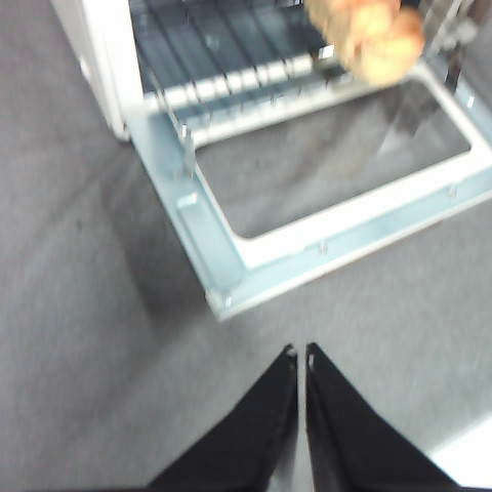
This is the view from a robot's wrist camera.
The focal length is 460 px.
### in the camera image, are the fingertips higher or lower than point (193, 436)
Higher

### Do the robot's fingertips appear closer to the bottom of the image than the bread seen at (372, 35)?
Yes

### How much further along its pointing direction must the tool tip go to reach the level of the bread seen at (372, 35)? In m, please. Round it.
Roughly 0.23 m

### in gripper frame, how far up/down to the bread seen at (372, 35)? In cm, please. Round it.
Up: 10 cm

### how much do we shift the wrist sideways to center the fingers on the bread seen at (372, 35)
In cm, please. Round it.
Right: 5 cm

